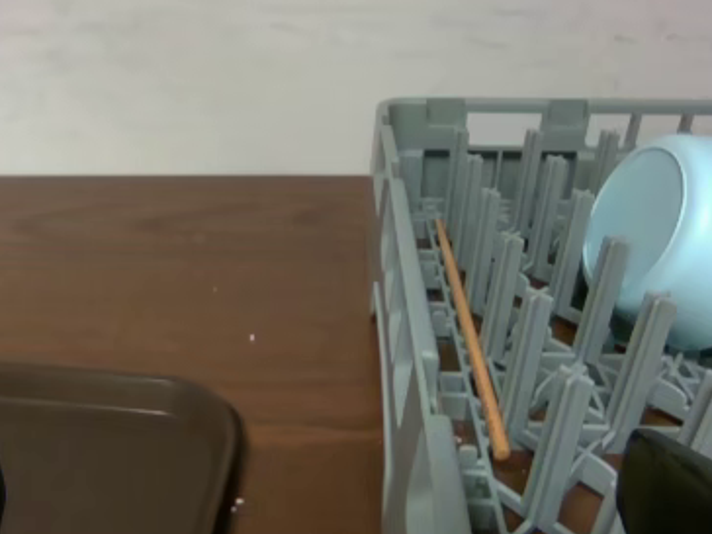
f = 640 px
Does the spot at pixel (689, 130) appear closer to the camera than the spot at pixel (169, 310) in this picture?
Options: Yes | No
No
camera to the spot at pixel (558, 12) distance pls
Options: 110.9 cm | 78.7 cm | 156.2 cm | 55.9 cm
55.9 cm
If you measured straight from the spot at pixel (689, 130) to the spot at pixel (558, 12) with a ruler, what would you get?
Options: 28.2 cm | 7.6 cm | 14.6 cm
14.6 cm
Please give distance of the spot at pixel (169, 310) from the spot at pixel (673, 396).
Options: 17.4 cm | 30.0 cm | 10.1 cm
30.0 cm
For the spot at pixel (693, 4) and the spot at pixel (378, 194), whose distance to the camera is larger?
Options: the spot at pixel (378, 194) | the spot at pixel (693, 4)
the spot at pixel (693, 4)
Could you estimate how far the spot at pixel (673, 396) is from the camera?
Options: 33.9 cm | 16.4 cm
33.9 cm
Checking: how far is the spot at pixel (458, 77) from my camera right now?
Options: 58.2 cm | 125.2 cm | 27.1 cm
58.2 cm
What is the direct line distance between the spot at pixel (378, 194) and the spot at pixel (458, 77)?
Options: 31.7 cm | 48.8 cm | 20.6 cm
20.6 cm
